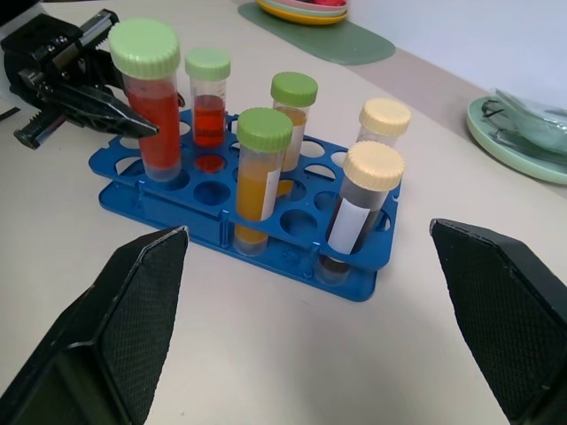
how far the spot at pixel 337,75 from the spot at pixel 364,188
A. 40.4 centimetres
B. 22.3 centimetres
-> A.
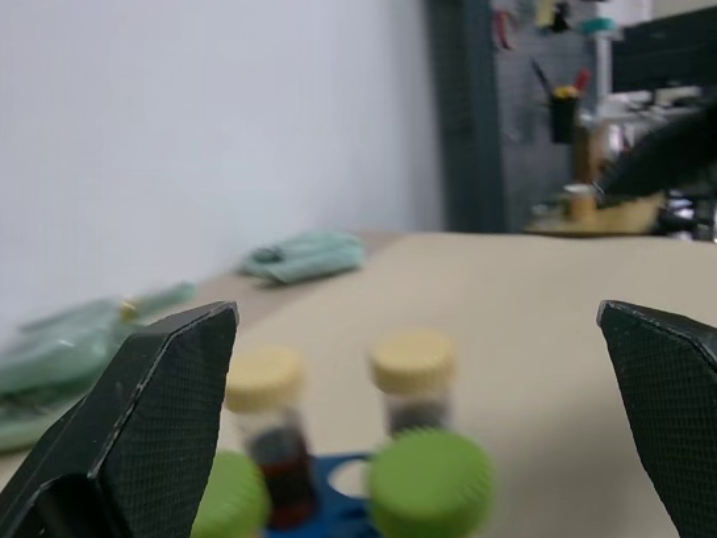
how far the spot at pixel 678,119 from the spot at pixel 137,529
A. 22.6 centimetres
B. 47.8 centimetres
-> A.
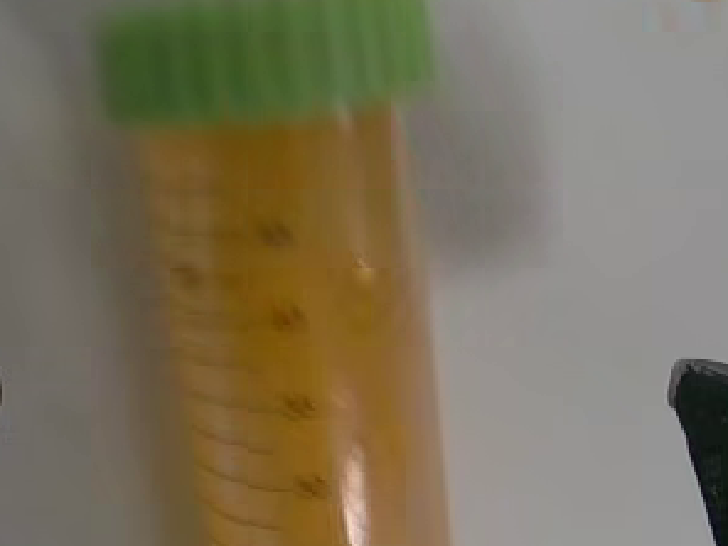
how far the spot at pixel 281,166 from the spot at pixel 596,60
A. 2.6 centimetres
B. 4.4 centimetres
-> B.
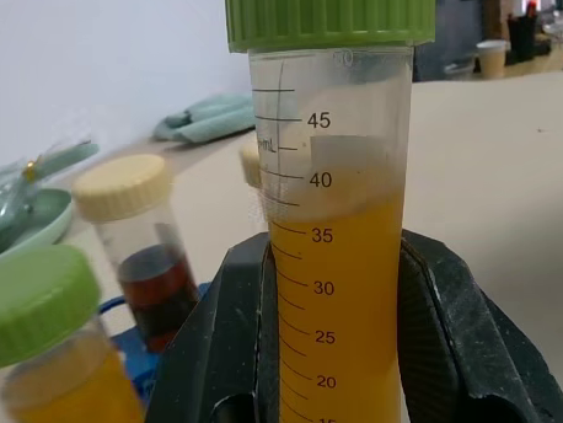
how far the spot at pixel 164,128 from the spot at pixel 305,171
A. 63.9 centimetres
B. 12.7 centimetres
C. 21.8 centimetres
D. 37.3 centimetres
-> A.
